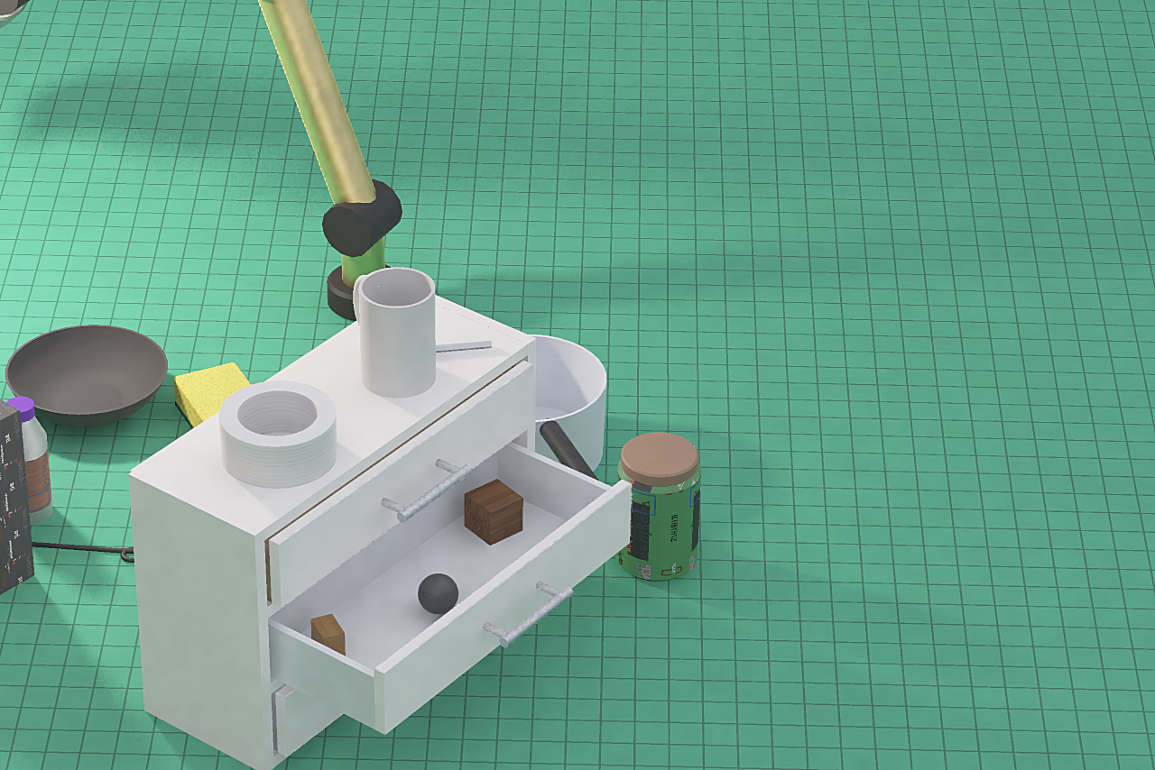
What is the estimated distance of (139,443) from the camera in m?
3.933

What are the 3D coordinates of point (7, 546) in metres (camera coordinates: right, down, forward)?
(-0.582, 0.165, 3.682)

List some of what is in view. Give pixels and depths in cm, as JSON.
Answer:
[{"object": "mug", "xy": [396, 331], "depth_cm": 346.1}, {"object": "ball", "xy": [438, 593], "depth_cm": 348.7}]

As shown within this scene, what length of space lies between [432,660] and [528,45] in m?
1.490

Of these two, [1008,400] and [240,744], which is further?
[1008,400]

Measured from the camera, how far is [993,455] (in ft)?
12.913

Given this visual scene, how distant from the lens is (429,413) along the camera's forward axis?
11.430 feet

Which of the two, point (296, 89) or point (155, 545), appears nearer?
point (155, 545)

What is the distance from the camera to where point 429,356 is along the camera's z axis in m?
3.500

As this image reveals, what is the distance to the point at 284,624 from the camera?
11.334 feet

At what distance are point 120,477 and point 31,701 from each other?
0.387m

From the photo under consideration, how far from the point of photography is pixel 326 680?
11.097 feet

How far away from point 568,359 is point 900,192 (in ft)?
2.094

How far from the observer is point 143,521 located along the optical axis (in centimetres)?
341.2

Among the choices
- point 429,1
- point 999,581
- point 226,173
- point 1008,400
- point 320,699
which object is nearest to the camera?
point 320,699

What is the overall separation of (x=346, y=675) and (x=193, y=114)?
1351 mm

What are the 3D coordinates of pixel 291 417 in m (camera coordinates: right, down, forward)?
(-0.274, 0.031, 3.443)

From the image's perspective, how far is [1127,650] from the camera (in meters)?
3.653
